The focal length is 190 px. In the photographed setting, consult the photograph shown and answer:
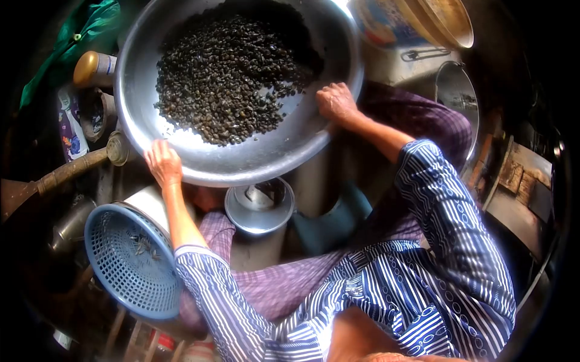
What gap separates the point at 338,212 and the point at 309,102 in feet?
1.13

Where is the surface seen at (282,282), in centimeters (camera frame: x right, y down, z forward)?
(-0.1, 19.8, 34.7)

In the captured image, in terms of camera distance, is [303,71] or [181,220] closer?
[181,220]

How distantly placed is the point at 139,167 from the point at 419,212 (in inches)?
31.98

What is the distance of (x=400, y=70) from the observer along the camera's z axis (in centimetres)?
51.7

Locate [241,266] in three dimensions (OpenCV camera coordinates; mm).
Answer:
(-198, 377, 804)

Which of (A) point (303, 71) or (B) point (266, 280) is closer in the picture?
(B) point (266, 280)

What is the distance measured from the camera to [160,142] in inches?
14.44

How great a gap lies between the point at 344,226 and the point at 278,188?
262 mm

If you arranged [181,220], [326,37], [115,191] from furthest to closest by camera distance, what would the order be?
[115,191]
[326,37]
[181,220]

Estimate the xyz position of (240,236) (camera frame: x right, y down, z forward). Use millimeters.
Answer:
(-172, 203, 722)

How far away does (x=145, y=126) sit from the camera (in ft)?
1.23

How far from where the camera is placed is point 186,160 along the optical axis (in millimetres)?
446

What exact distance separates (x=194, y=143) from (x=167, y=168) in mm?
171

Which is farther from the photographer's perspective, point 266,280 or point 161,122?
point 161,122

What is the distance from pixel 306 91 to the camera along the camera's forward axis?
0.52m

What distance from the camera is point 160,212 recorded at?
1.332 feet

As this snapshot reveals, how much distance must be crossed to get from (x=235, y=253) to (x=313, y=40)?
0.87m

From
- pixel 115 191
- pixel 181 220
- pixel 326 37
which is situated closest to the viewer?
pixel 181 220

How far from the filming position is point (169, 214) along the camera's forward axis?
33.4 centimetres

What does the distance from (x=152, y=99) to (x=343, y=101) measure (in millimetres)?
499

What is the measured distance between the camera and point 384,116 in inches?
15.01

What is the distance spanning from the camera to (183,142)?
495 millimetres
